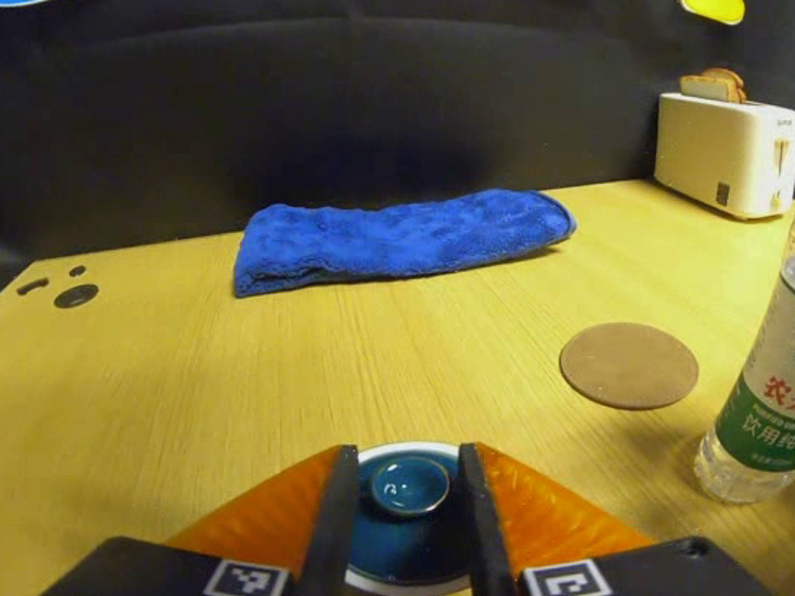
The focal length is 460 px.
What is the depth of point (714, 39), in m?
0.52
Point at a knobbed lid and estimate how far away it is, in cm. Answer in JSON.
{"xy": [408, 496], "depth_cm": 12.0}
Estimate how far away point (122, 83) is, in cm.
39.4
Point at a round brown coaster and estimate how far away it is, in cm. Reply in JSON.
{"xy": [628, 365], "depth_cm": 26.2}
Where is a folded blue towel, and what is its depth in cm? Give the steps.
Position in the image: (398, 242)
Endpoints: (237, 253), (572, 215)
Apparent size = √((572 − 237)² + (253 − 215)²) = 337 px
Real size ≈ 33.9 cm
Distance = focal length × real size / apparent size = 460 × 33.9 / 337 = 46.3 cm
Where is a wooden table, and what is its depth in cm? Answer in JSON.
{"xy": [166, 394], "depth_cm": 26.8}
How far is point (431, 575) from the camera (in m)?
0.10
